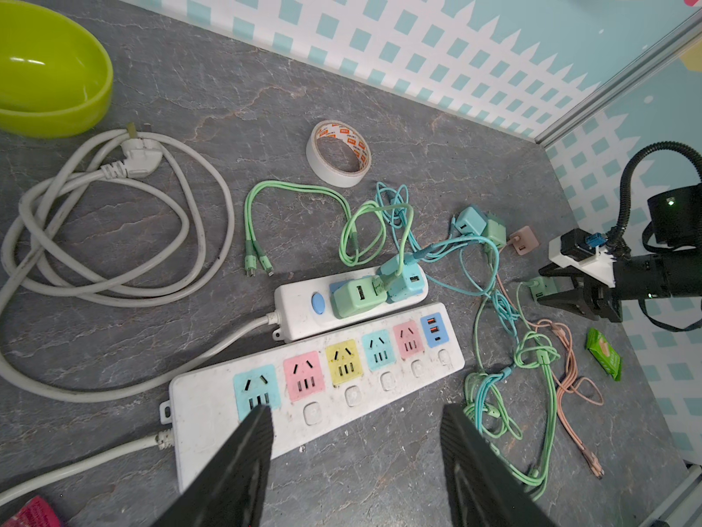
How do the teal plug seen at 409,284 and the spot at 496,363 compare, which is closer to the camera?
Looks like the teal plug seen at 409,284.

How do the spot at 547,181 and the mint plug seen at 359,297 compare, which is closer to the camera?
Looks like the mint plug seen at 359,297.

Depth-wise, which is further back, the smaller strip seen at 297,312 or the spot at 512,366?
My answer is the spot at 512,366.

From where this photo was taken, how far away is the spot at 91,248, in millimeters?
252 mm or so.

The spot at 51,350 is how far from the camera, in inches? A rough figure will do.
About 9 in.

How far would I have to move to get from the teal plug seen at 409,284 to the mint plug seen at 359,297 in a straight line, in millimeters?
Around 61 mm.

